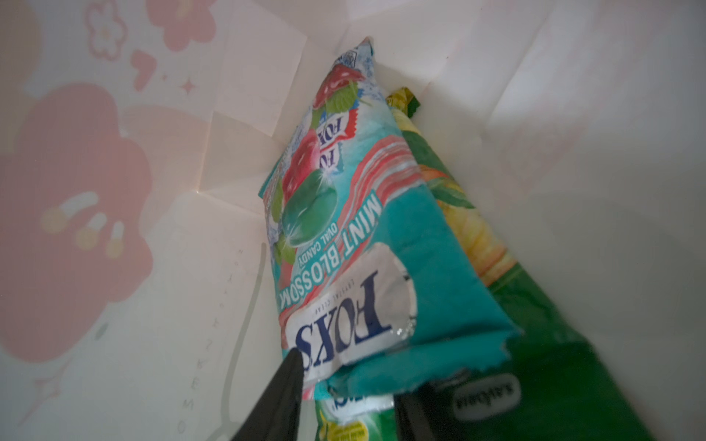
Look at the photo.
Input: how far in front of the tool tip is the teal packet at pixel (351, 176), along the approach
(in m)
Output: 0.044
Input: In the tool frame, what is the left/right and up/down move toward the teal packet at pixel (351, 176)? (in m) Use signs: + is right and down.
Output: (0.003, -0.054)
